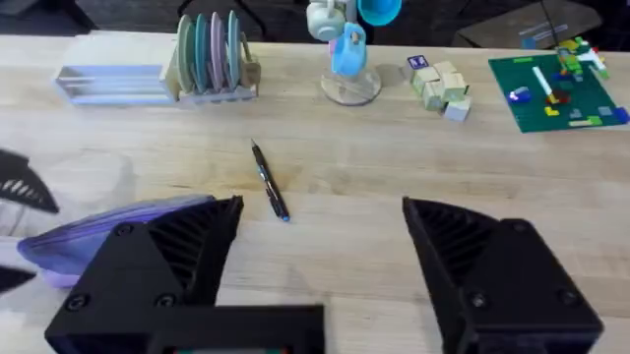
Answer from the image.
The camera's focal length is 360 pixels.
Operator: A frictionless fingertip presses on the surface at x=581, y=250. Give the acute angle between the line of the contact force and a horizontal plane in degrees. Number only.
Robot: 90
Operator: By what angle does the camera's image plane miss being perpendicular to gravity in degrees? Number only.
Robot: 31
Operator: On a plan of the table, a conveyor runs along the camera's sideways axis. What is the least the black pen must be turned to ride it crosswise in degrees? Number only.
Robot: 20
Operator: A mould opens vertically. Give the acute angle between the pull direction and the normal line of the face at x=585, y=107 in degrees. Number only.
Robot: 1
